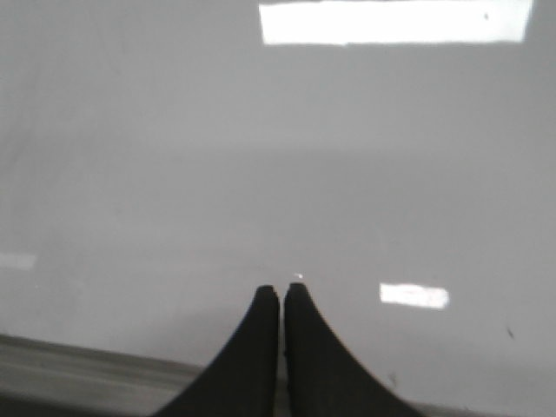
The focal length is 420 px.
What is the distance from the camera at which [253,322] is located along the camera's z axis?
0.092m

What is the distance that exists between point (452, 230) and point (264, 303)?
0.272 ft

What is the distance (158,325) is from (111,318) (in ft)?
0.059

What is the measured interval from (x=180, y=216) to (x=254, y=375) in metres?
0.098

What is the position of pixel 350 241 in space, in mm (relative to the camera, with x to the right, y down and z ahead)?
(25, 15, 153)

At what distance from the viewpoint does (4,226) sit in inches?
6.68

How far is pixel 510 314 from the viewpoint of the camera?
146mm

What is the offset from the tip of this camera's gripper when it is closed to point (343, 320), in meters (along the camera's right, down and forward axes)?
(0.021, 0.011, 0.033)

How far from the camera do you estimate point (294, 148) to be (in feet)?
0.521

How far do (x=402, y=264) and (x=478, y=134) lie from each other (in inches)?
2.14

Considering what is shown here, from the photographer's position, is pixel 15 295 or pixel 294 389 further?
pixel 15 295

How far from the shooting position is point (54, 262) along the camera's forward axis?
0.543 ft

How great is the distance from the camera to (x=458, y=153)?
0.505 feet

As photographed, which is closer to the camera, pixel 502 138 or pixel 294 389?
pixel 294 389

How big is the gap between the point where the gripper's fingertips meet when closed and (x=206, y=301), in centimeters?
4.9

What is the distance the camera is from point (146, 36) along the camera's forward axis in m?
0.170

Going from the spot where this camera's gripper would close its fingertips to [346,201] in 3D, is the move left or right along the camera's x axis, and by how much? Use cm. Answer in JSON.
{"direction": "right", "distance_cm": 2.3}

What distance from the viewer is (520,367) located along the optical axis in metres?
0.143

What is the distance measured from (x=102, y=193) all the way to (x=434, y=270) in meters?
0.128

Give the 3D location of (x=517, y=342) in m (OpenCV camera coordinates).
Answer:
(0.079, 0.048, 0.144)

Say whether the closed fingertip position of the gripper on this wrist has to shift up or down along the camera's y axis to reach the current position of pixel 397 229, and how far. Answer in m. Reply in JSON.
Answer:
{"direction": "up", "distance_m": 0.021}

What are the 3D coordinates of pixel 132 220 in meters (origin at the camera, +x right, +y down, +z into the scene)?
(-0.057, 0.008, 0.163)

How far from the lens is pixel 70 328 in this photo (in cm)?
15.9

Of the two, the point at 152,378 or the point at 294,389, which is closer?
the point at 294,389

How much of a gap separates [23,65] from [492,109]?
0.184 metres
